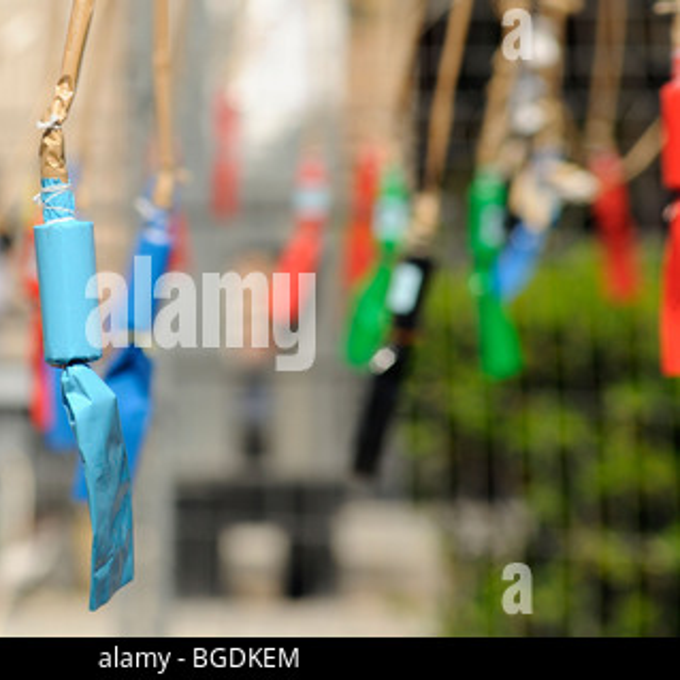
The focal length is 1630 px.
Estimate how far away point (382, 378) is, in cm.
75.4
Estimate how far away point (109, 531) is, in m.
0.55
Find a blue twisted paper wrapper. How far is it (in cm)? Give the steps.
Pixel: (96, 440)
Opposite edges: (50, 180), (118, 589)
Apparent size = sqrt((118 - 50)**2 + (589 - 180)**2) = 415 px
Physical size ~ 14.0 cm
Distance from the camera = focal length * physical size / apparent size = 1630 * 14.0 / 415 = 55.0 cm
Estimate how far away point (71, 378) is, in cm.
55.1
